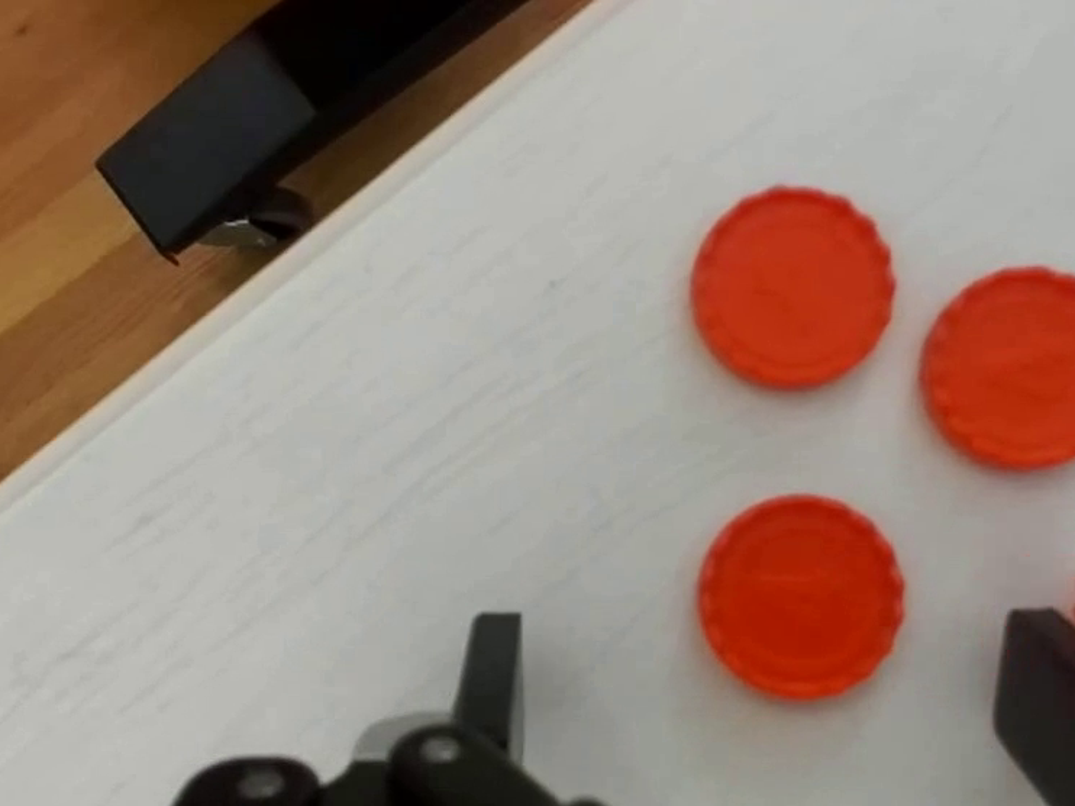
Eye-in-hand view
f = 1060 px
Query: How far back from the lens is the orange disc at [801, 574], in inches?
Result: 6.5 in
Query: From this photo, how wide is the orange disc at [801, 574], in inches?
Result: 1.2 in
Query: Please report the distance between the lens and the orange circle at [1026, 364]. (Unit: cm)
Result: 16.6 cm
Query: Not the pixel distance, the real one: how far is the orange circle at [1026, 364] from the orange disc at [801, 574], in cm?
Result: 4.8 cm
